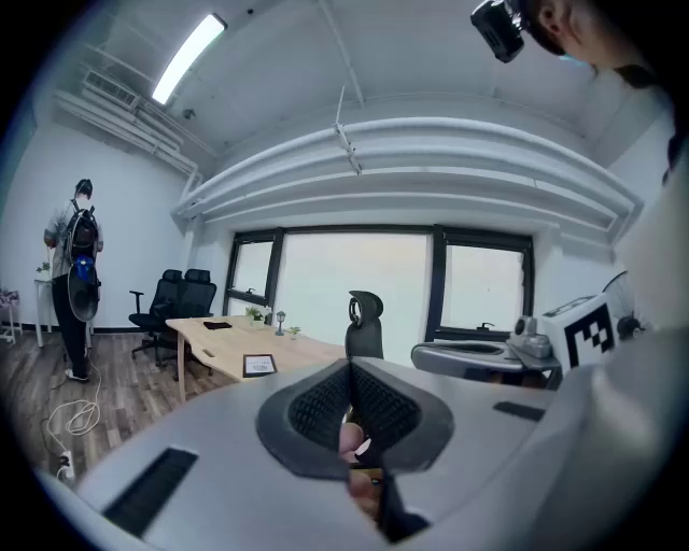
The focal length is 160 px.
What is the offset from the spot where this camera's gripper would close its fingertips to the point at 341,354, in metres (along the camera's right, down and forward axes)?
(-0.044, 0.433, 0.841)

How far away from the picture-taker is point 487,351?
0.433 ft

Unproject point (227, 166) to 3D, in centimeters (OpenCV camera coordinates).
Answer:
(-175.2, -161.6, 177.5)

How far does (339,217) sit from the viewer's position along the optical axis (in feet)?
4.548

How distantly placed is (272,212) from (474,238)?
6.193 ft

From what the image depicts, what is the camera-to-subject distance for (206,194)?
135.9 centimetres

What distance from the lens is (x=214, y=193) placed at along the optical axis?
1.442 metres

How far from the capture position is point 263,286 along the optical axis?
6.147ft

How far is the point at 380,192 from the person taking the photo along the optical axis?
1153 mm

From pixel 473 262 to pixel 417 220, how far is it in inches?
22.95

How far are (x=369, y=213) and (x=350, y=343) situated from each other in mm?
1014

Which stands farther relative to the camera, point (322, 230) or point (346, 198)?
point (322, 230)

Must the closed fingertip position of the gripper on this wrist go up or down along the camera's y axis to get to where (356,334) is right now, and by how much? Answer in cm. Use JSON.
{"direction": "down", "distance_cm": 18.0}

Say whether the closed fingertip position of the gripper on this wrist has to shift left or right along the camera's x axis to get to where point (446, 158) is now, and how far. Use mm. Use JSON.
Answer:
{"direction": "right", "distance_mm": 579}

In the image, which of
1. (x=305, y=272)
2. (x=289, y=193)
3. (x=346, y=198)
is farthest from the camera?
(x=305, y=272)

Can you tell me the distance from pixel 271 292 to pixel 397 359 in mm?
1466

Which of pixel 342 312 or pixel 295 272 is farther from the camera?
pixel 295 272

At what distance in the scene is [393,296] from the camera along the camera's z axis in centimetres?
136.0

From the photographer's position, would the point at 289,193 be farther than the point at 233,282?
No

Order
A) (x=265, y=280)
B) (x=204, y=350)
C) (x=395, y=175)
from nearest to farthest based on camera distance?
(x=204, y=350)
(x=395, y=175)
(x=265, y=280)

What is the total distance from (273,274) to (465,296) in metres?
1.891

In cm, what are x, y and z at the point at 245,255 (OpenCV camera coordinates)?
(-142.9, -29.6, 205.4)

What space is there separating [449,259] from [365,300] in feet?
3.063

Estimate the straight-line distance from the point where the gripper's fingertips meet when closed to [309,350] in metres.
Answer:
0.970

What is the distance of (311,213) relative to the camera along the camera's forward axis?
4.425 feet

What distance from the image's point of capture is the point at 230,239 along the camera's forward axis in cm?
203.8

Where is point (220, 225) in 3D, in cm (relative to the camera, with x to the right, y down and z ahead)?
(-181.4, -73.0, 190.5)
